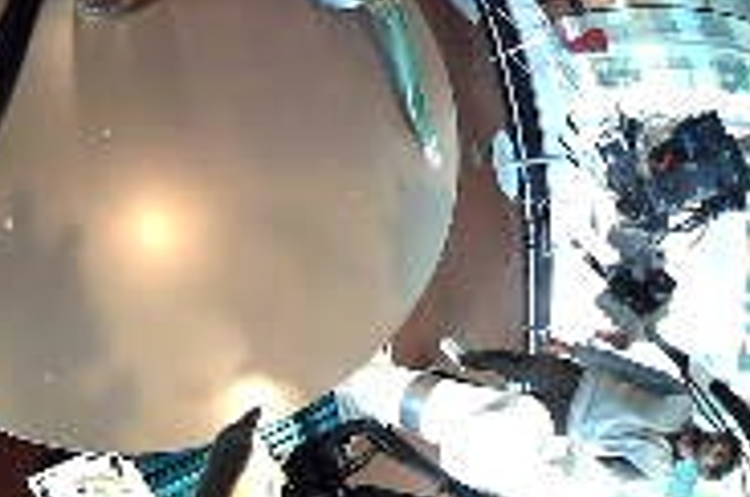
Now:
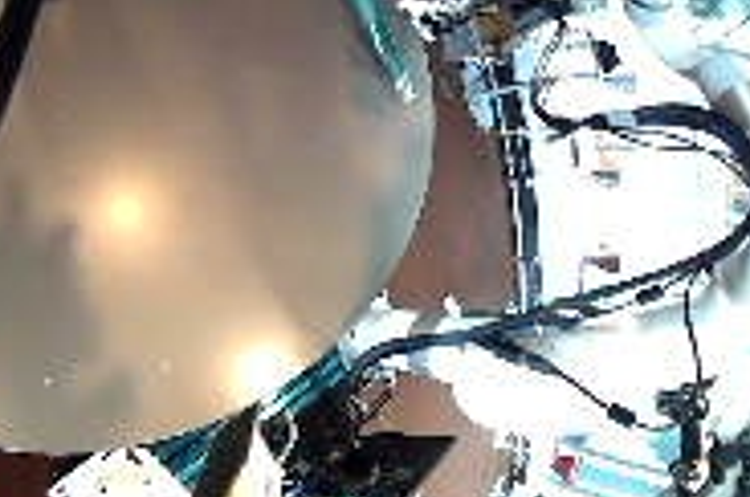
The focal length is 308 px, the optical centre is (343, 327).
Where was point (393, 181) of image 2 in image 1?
[410, 240]
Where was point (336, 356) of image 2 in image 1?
[331, 403]
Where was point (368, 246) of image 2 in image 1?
[378, 299]
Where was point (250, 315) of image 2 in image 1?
[255, 343]
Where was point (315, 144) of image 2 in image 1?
[340, 195]
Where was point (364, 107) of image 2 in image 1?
[391, 167]
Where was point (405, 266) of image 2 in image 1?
[410, 324]
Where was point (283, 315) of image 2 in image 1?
[287, 348]
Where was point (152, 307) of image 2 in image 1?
[162, 323]
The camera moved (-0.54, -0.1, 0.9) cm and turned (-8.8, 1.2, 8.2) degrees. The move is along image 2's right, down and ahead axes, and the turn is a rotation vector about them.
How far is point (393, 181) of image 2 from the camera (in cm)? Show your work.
Match in image 1: (410, 240)
Lens distortion: too large to triangulate
Depth by eye ≈ 43.0 cm
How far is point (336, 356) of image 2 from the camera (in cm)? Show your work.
Match in image 1: (331, 403)
Lens distortion: small
Corrected for the turn = (331, 403) rotated by (8.8, -1.2, -8.2) degrees = (332, 356)
Disparity in x = 332 − 336 = -4 px, too small to triangulate
Depth by eye ≈ 52.0 cm
